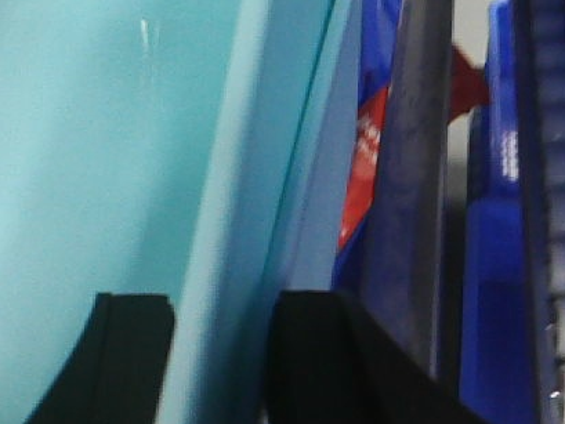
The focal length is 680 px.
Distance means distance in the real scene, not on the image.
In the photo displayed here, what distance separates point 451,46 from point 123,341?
42.1 cm

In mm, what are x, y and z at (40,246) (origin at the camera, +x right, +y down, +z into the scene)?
(-77, 11, 215)

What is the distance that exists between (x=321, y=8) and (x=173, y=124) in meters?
0.061

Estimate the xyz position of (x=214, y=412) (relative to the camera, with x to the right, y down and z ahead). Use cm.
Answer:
(-1.1, 3.1, 11.1)

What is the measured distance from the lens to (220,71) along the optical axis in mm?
220

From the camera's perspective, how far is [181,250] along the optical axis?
0.214 m

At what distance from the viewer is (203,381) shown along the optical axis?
10.5 centimetres

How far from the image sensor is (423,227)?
1.245 ft

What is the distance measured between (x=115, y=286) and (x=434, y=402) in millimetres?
149

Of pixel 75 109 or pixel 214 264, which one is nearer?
pixel 214 264

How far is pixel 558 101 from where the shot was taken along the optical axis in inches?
18.82

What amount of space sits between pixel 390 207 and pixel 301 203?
9.56 inches

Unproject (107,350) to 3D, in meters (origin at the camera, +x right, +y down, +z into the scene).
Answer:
(-0.024, 0.019, 0.092)

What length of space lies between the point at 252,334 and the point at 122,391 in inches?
1.43

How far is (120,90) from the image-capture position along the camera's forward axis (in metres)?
0.219

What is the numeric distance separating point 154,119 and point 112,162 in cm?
1.9

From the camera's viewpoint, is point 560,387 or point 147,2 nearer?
point 147,2

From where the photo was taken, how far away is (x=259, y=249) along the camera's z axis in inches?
5.11

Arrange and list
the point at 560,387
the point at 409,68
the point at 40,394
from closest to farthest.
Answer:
the point at 40,394 → the point at 560,387 → the point at 409,68

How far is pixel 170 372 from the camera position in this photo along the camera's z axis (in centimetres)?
9.6

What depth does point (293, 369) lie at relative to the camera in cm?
9.7

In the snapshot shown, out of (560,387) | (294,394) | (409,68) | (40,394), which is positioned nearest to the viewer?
(294,394)

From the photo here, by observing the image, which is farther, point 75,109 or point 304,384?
point 75,109
